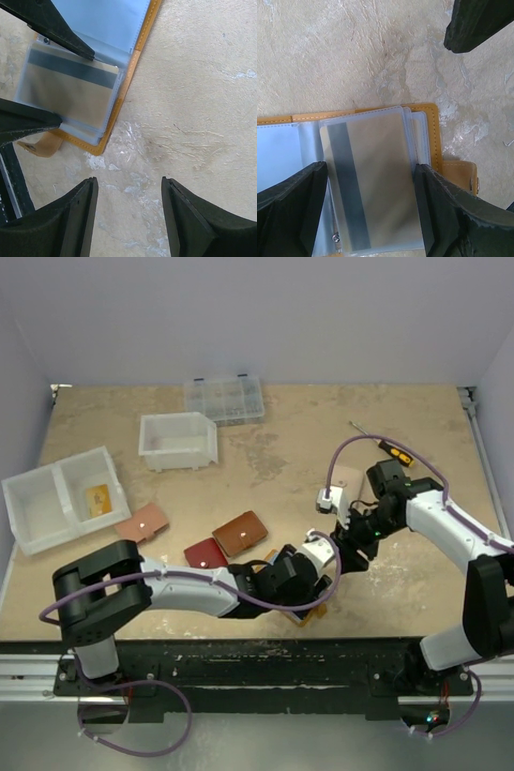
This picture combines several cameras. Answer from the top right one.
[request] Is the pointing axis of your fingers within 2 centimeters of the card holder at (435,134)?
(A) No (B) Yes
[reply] (A) No
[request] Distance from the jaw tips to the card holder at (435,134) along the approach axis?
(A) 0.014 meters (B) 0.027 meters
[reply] (B) 0.027 meters
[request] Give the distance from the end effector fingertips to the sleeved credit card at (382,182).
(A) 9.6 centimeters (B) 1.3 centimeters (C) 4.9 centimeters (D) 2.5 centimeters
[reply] (B) 1.3 centimeters
